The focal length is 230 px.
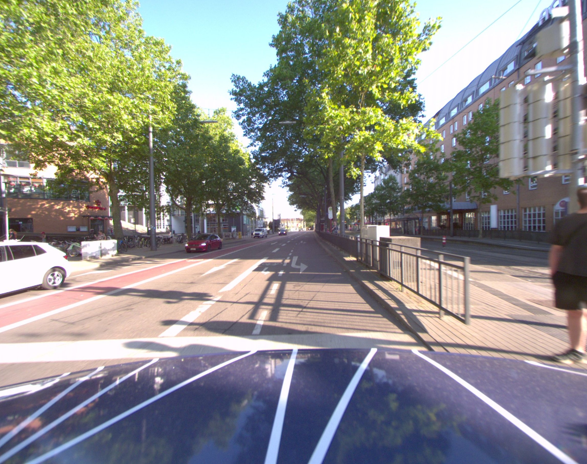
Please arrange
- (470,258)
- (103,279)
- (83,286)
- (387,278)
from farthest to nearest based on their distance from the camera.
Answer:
(470,258) > (103,279) > (83,286) > (387,278)

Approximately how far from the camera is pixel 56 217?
35357 millimetres

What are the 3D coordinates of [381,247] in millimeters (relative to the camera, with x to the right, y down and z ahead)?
(2275, 406, 5962)

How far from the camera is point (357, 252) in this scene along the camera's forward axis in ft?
29.4

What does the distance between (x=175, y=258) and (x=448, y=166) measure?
23.9 meters

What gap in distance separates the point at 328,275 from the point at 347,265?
147cm

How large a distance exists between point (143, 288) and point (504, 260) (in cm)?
1457

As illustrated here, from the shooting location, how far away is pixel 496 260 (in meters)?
10.7

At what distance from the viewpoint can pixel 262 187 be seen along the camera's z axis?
144ft

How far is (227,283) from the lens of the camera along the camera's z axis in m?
7.34

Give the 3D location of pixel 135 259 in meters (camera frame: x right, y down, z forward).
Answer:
(-9.68, 1.67, 14.39)

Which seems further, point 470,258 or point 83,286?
point 470,258

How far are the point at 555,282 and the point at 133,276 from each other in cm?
1141

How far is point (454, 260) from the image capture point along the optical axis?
1059 cm

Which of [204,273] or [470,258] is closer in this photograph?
[204,273]

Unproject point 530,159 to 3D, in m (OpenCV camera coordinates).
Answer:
(3.46, -1.06, 3.35)

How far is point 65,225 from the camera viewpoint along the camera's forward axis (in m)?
36.0

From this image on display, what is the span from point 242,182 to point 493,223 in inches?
1526

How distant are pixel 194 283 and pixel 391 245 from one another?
6111 mm

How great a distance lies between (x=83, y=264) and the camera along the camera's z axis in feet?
39.4

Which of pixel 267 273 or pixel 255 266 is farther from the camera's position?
pixel 255 266

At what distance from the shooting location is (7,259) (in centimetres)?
595

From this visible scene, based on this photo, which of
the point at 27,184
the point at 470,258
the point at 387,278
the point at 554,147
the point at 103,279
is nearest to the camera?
the point at 554,147
